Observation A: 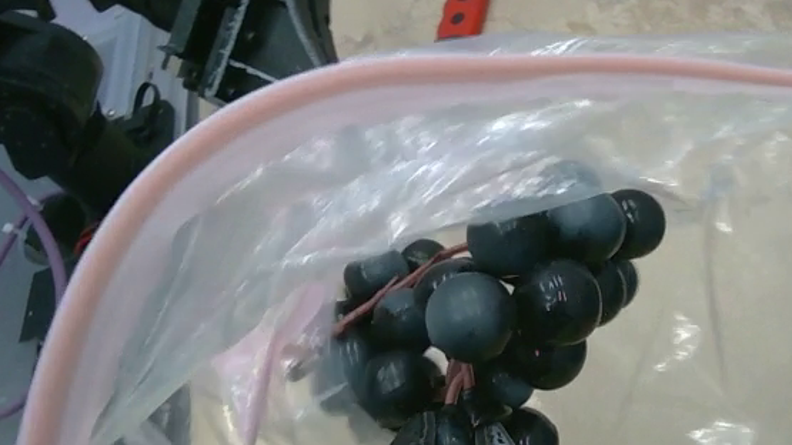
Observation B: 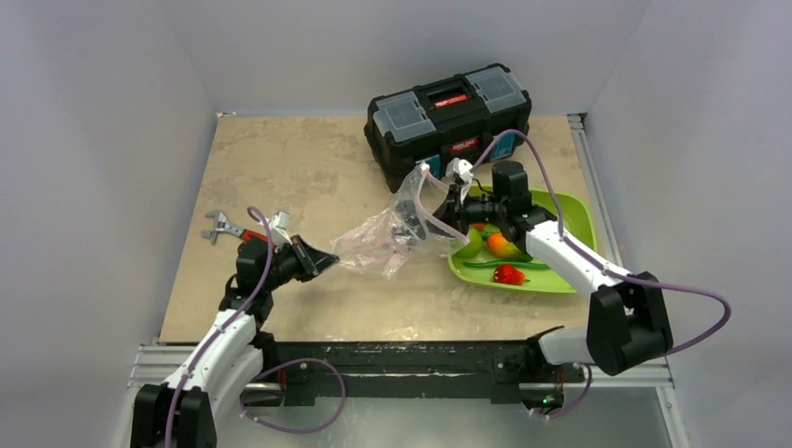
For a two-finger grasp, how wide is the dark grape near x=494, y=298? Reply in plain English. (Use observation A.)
Maybe 2.1 centimetres.
